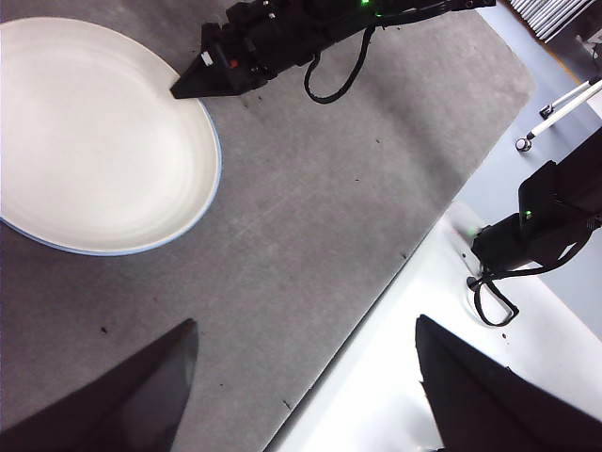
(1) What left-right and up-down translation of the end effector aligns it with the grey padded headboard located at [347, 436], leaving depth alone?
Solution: not found
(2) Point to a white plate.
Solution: [95, 132]
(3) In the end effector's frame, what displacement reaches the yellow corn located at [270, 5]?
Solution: no yellow corn in this image
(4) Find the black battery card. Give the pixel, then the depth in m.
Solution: not found
